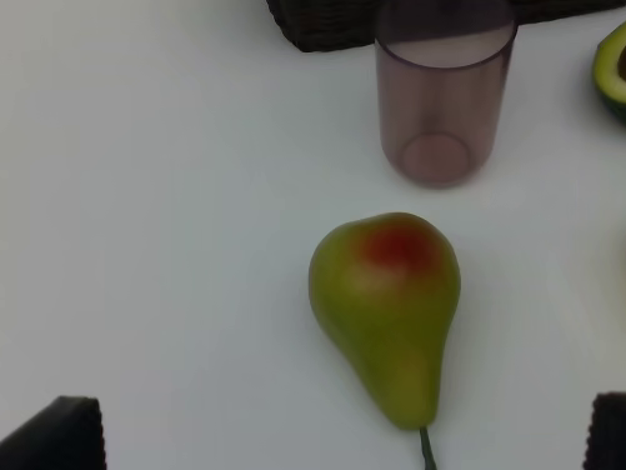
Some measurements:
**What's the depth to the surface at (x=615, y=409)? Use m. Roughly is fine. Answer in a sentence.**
The camera is 0.11 metres from the surface at (x=615, y=409).

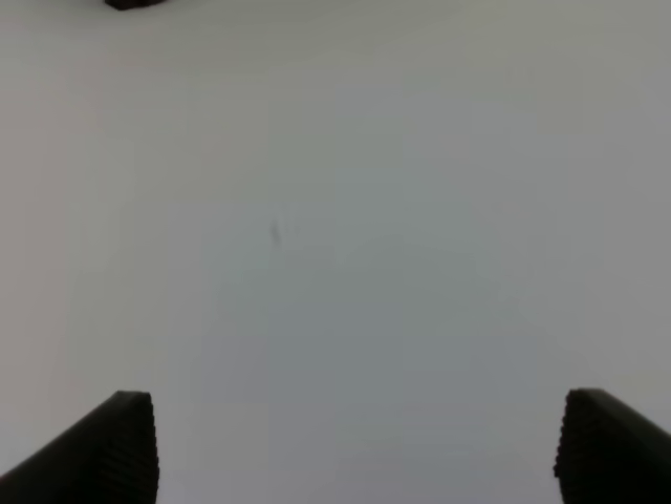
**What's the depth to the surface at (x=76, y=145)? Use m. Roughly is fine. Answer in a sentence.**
The camera is 0.38 metres from the surface at (x=76, y=145).

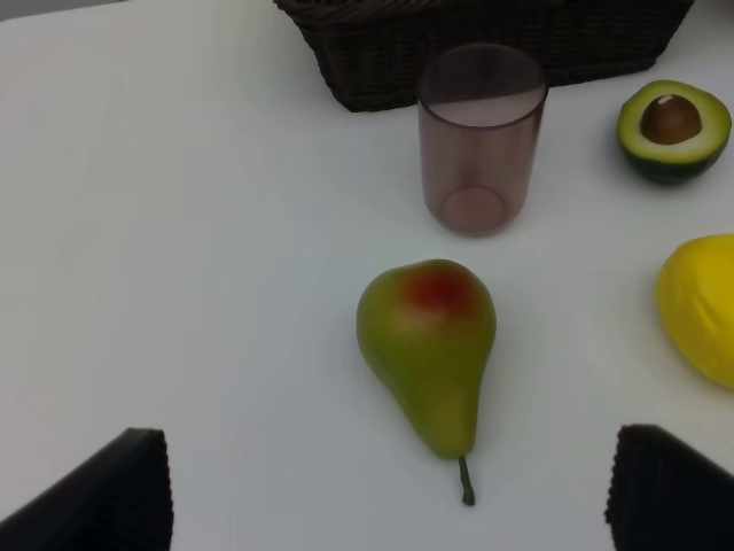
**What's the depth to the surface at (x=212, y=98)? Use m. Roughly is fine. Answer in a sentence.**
The camera is 0.52 metres from the surface at (x=212, y=98).

